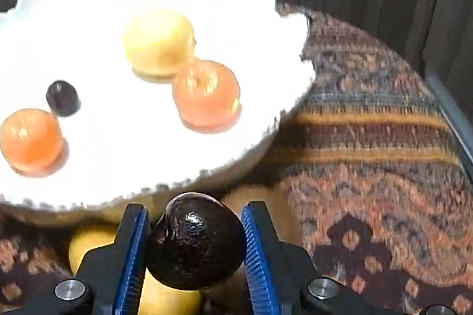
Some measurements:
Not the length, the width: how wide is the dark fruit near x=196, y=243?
0.026 meters.
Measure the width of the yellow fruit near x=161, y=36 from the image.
0.056 meters.
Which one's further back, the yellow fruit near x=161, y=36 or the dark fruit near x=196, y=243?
The yellow fruit.
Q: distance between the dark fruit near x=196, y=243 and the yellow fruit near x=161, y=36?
0.220 meters.
